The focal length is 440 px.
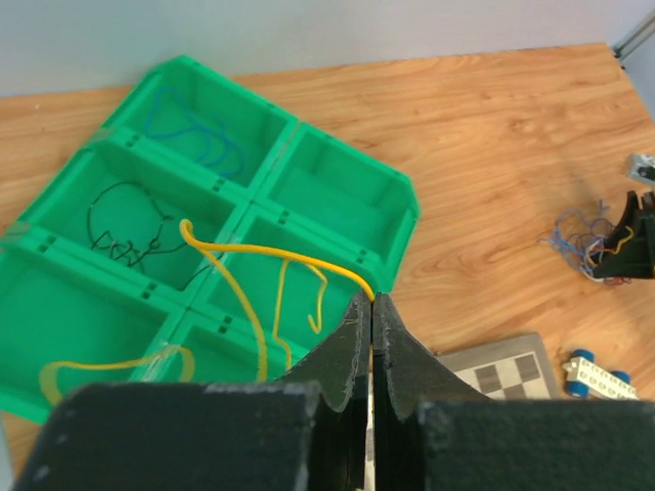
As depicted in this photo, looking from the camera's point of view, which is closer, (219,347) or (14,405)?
(14,405)

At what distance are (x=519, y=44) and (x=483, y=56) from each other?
86 millimetres

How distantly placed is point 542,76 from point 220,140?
60.1 cm

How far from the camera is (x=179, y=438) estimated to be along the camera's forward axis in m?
0.033

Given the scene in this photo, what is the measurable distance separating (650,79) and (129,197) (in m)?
1.040

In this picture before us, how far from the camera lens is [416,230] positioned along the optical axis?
586 mm

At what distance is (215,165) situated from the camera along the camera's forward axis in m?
0.542

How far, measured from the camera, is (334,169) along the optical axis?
0.542 meters

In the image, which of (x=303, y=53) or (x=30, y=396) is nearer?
(x=30, y=396)

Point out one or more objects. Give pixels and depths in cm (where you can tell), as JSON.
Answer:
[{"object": "blue strand", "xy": [199, 127]}, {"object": "black strand", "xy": [123, 220]}, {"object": "green tray", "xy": [396, 210], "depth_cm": 55.9}]

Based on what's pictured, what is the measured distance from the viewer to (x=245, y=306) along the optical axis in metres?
0.476

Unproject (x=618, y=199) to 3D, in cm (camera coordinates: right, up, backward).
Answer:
(50.7, 8.0, -71.8)

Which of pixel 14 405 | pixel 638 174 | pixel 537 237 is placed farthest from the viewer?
pixel 537 237

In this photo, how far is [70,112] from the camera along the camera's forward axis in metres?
0.522

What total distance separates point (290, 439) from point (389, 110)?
659 mm

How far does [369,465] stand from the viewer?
0.224 ft

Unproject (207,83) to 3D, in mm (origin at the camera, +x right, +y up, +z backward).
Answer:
(-131, 179, -505)

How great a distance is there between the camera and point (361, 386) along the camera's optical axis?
0.077m
